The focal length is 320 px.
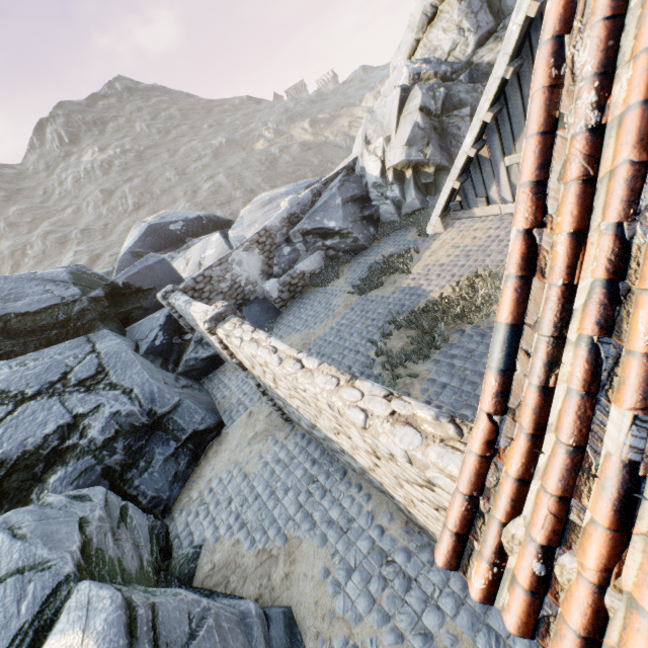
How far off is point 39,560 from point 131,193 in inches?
2493

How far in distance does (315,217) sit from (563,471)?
13502 mm

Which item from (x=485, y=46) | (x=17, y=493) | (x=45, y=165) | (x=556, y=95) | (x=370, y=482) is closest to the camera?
(x=556, y=95)

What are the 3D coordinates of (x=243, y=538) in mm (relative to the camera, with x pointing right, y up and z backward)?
(-1490, -3963, -5996)

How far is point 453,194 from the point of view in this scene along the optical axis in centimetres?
457

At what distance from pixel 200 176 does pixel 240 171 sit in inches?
353

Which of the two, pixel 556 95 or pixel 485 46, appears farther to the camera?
pixel 485 46

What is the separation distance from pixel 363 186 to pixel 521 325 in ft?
50.2

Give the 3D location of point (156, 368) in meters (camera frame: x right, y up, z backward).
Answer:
(-4.99, -1.31, -9.64)

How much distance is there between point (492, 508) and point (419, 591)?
358 cm

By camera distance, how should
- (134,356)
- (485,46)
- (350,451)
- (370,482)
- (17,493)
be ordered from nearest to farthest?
(350,451), (370,482), (17,493), (134,356), (485,46)

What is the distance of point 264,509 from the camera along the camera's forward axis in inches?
246

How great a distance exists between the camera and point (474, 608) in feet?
12.4

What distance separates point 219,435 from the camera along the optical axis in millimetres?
8820

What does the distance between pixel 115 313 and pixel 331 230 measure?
29.4 ft

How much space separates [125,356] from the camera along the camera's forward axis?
888 cm

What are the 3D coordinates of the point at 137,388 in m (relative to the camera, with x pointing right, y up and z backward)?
(-4.63, -1.59, -8.02)

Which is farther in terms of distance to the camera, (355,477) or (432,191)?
(432,191)

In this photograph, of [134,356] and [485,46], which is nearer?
[134,356]

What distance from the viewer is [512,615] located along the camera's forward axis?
1.42 metres

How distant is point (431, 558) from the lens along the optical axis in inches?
171

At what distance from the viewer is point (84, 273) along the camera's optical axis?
14.9 meters

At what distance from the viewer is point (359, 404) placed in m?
2.89
